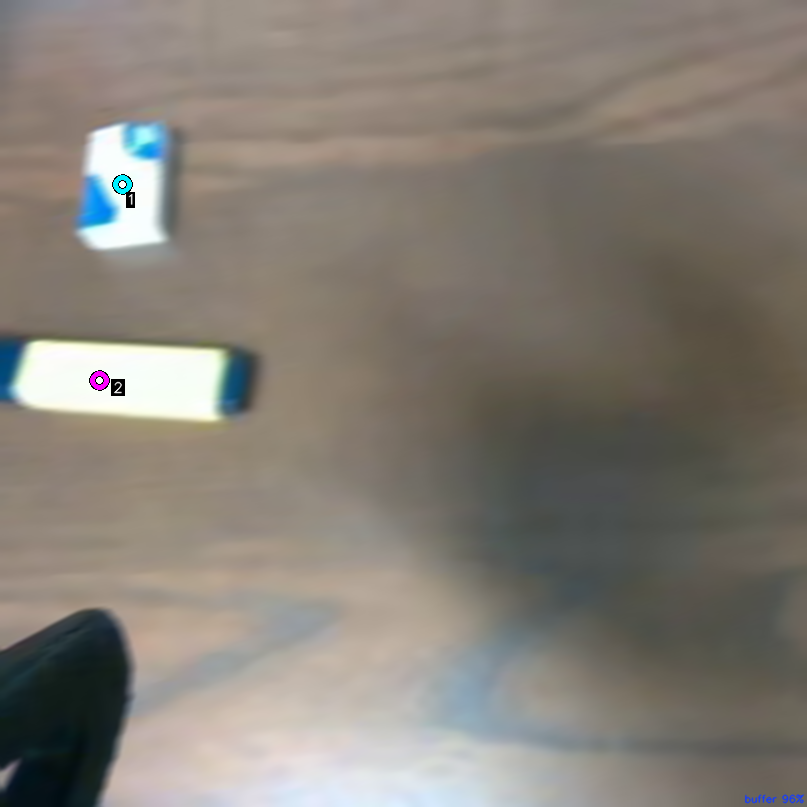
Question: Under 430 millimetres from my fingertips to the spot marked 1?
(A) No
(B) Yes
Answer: B

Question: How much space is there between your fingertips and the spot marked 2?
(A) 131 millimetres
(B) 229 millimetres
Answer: B

